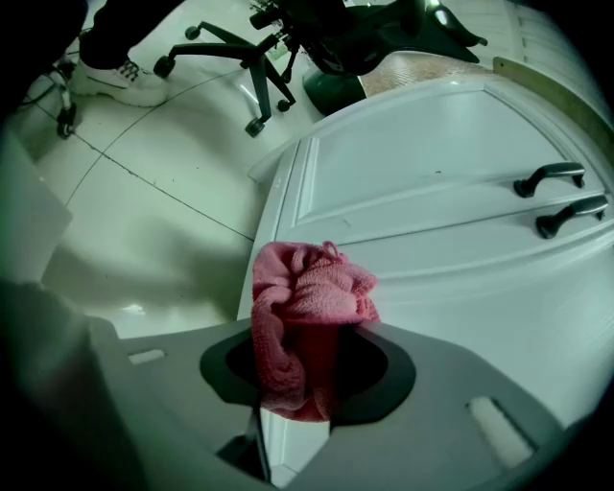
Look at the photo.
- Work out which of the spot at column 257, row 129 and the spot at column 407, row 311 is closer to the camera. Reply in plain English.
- The spot at column 407, row 311 is closest.
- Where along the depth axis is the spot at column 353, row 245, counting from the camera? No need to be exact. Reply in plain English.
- Maybe 12 cm.
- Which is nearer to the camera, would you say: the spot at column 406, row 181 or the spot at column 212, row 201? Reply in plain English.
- That would be the spot at column 406, row 181.
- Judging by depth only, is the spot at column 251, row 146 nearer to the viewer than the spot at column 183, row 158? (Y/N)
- N
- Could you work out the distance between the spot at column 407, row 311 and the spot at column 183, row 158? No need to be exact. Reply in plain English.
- ~48 cm
